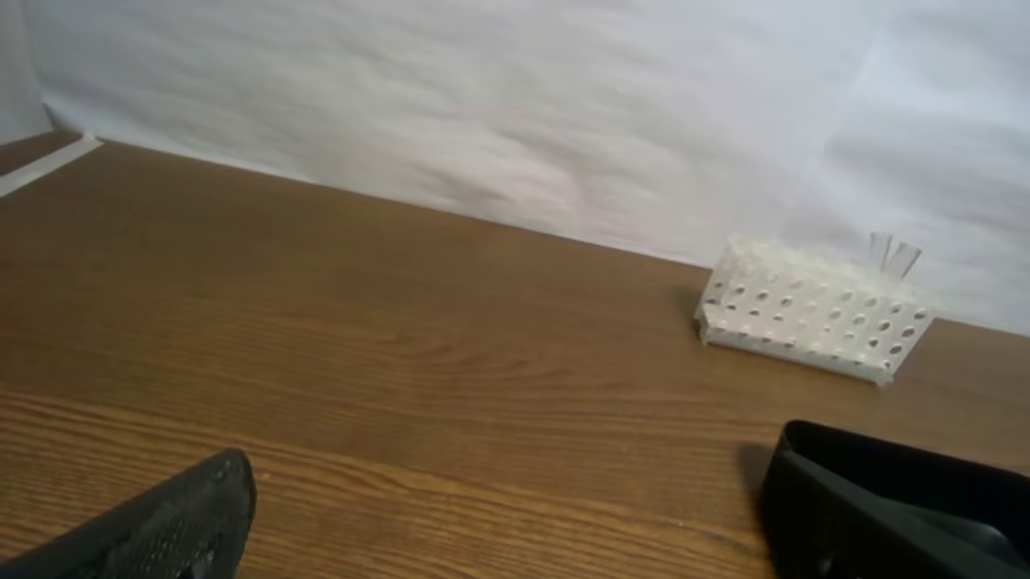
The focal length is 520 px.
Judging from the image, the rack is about 192mm long.
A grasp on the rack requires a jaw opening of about 99mm.
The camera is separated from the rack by 459mm.
